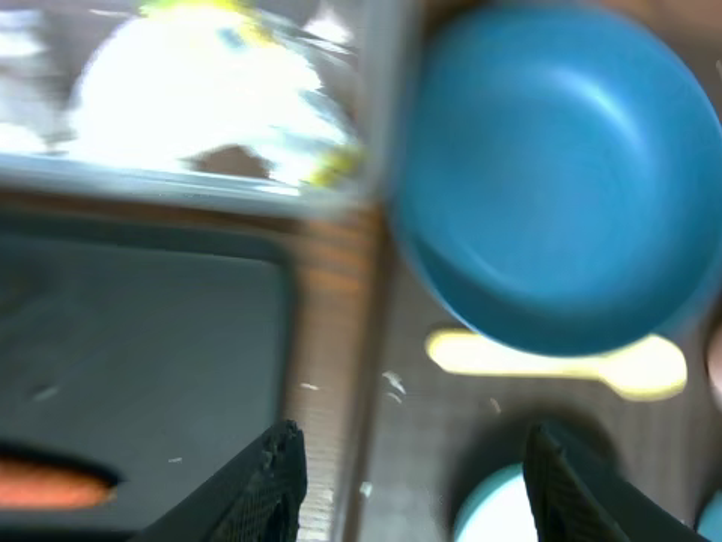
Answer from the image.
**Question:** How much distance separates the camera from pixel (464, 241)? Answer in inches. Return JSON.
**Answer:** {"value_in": 11.8}

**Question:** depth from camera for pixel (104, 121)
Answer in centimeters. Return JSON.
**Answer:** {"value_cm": 28.1}

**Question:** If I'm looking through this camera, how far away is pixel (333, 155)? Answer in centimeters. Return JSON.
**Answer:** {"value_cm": 29.0}

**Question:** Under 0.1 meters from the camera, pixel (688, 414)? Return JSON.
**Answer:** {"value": false}

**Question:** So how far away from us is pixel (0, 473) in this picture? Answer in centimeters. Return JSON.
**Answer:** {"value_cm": 26.9}

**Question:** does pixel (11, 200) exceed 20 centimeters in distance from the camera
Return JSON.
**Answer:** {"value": true}

